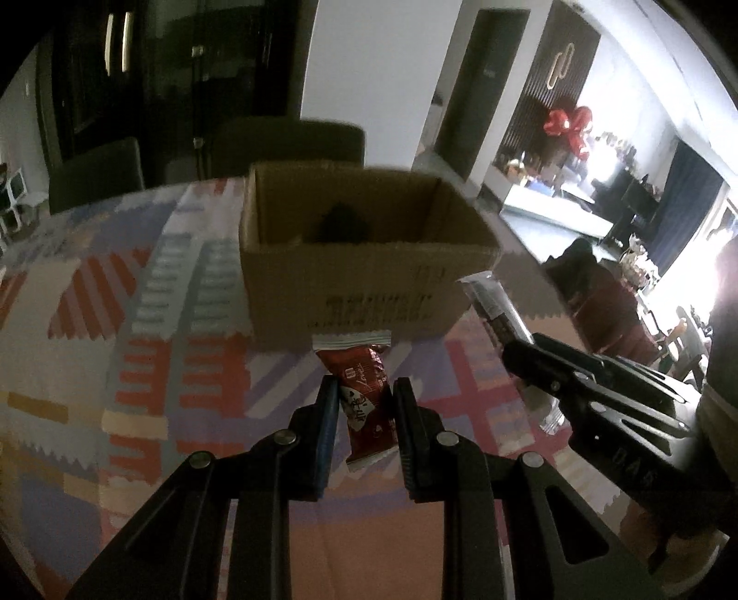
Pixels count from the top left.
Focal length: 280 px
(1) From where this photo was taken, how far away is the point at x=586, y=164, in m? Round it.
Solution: Maybe 2.03 metres.
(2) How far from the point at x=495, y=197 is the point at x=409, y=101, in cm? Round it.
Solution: roughly 146 centimetres
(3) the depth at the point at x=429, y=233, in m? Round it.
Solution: Roughly 0.37 metres.
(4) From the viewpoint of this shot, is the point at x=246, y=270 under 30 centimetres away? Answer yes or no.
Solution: Yes.
